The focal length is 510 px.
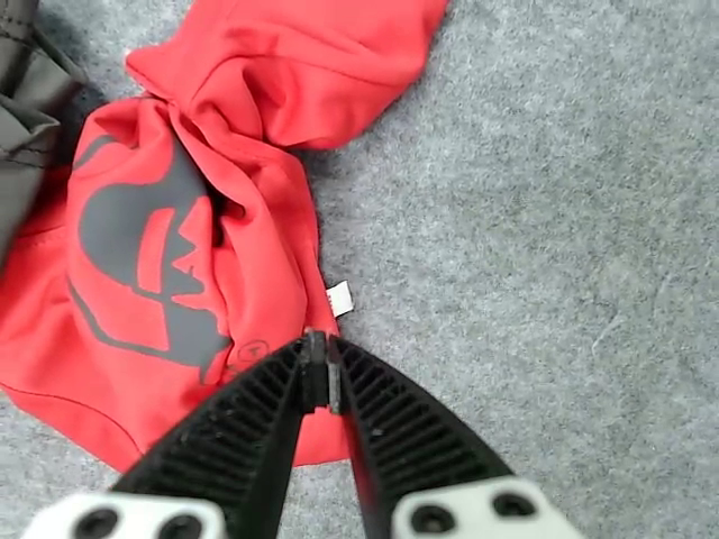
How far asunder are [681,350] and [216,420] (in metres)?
0.224

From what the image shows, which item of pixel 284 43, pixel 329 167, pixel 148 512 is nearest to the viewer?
pixel 148 512

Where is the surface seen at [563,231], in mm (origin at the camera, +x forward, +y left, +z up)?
(222, -95, 14)

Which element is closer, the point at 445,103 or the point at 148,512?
the point at 148,512

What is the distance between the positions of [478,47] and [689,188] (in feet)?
0.354

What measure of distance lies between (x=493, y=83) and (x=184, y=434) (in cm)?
18.1

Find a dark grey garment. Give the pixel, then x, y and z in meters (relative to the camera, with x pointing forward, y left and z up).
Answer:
(27,107), at (0.190, 0.118, 0.059)

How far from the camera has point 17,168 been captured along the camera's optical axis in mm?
198

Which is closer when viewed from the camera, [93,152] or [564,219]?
[93,152]

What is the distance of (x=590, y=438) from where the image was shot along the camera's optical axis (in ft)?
0.800

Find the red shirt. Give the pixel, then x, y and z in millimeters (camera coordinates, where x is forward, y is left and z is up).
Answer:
(191, 237), at (173, 52, 9)

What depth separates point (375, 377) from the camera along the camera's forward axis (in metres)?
0.116

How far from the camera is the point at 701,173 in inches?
8.51

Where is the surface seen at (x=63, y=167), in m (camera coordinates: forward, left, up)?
(0.213, 0.117, 0.040)

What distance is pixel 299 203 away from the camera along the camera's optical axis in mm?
197

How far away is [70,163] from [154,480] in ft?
0.585

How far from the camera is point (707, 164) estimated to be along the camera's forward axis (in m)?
0.215

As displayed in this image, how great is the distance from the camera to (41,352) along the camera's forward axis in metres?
0.223

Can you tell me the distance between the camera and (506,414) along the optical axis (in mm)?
242
